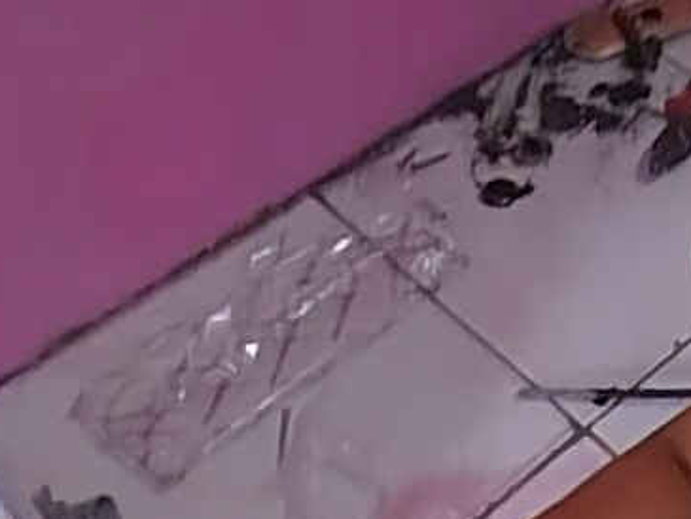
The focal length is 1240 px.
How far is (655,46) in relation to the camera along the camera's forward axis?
999 mm

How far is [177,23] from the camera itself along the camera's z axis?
2.318 feet

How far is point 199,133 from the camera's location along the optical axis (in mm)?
846

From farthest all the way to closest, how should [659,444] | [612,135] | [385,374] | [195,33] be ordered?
[612,135], [385,374], [195,33], [659,444]

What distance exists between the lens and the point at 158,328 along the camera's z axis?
83.7 cm

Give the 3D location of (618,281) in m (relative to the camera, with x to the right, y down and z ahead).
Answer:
(0.192, 0.015, 0.861)

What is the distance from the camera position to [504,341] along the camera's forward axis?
841 millimetres

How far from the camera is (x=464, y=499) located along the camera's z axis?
0.761 metres

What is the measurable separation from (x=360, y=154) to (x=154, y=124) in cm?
22.4

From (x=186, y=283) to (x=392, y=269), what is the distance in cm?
14.1

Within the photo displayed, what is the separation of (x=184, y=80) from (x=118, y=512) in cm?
26.5

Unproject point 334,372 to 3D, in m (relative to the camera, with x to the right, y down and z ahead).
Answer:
(-0.007, 0.075, 0.831)

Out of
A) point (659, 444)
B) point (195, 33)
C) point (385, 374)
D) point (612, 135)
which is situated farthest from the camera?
point (612, 135)

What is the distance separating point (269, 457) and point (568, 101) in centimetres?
38.0

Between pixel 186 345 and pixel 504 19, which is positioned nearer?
pixel 186 345

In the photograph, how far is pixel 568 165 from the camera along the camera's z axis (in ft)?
3.054

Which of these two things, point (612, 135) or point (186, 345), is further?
point (612, 135)

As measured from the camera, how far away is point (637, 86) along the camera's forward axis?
38.66 inches

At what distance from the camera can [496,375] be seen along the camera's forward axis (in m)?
0.816

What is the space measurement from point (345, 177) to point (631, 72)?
253 millimetres

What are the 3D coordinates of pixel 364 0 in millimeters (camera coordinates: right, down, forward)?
(14, -167, 833)

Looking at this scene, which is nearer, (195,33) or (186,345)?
(195,33)

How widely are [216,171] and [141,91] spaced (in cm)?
14.4
